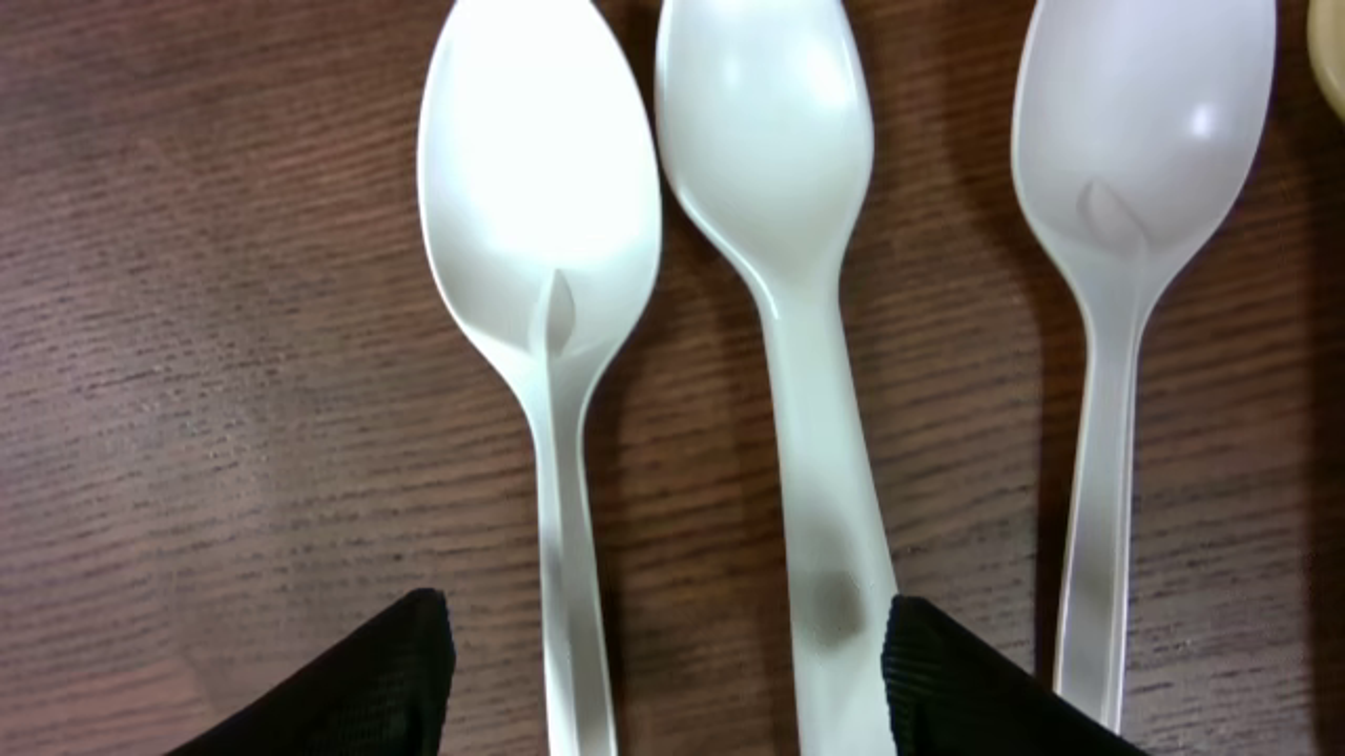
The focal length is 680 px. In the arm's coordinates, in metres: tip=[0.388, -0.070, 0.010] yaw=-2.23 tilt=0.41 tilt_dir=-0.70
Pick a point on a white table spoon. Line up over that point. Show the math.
White table spoon: pixel (759, 80)
Going straight down, the gripper lands at: (663, 576)
Gap right in the picture ≈ 0.014 m
Gap up in the picture ≈ 0.079 m
Picture right, in the arm's axes = (cos(yaw), sin(yaw)) = (cos(-2.23), sin(-2.23)) = (-0.612, -0.790)
Picture up, in the arm's axes = (-sin(yaw), cos(yaw)) = (0.790, -0.612)
Move = gap right × picture right + gap up × picture up = 0.014 × (-0.612, -0.790) + 0.079 × (0.790, -0.612) = (0.054, -0.059) m
New position = tip + move = (0.388, -0.070) + (0.054, -0.059) = (0.442, -0.129) m
Distance to move = √(0.054² + (-0.059)²) = 0.080 m
Lined up before moving (within 0.02 m)? 0.080 ≥ 0.02, so no
